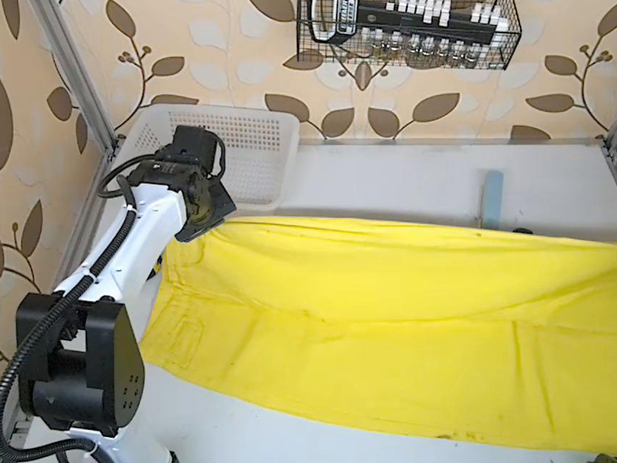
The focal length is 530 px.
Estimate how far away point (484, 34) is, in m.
0.843
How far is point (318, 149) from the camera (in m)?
1.232
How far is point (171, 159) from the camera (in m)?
0.706
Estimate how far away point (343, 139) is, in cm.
126.4
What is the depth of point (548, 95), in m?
1.167
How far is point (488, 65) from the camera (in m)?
0.908
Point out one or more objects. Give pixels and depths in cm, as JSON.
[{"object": "back black wire basket", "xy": [446, 4], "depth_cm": 82.9}, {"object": "black socket set holder", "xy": [337, 9], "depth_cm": 86.2}]
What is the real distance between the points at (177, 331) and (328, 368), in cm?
27.3
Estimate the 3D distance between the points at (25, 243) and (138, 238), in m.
0.542
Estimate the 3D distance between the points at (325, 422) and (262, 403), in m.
0.106
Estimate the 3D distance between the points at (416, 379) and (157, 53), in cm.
80.2
